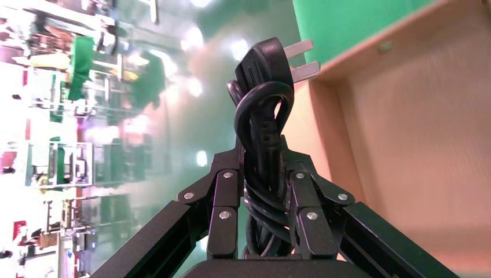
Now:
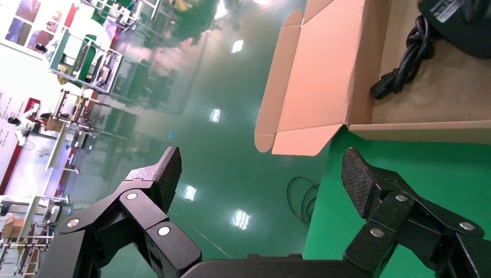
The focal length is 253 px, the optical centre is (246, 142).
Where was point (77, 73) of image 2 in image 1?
[53, 179]
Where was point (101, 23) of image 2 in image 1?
[60, 121]
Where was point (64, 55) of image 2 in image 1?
[34, 167]
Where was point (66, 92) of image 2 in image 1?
[49, 203]
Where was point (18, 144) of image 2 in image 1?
[18, 276]
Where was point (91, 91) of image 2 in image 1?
[74, 189]
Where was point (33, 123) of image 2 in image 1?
[26, 247]
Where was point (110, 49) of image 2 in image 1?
[77, 143]
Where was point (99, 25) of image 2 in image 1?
[59, 124]
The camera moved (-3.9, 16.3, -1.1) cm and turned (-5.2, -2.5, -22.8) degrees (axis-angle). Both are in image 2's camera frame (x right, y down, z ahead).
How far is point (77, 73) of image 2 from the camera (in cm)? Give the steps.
In image 1: (53, 179)
Lens distortion: small
With the camera's turn undone = (53, 179) rotated by (5.2, 2.5, 22.8) degrees = (74, 82)
Parallax in y = 82 - 73 = 9 px, too small to triangulate
Depth by eye ≈ 423.6 cm
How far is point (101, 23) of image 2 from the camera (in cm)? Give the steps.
In image 1: (60, 121)
Lens distortion: small
With the camera's turn undone = (60, 121) rotated by (5.2, 2.5, 22.8) degrees = (99, 31)
Parallax in y = 31 - 23 = 8 px, too small to triangulate
Depth by eye ≈ 453.7 cm
